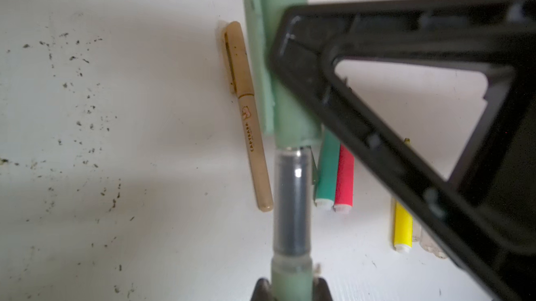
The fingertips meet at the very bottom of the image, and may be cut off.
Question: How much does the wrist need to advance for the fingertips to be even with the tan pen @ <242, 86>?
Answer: about 131 mm

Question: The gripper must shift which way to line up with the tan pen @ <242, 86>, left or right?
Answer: left

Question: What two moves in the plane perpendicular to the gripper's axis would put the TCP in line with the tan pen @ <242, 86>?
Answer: 36 mm left and 31 mm up

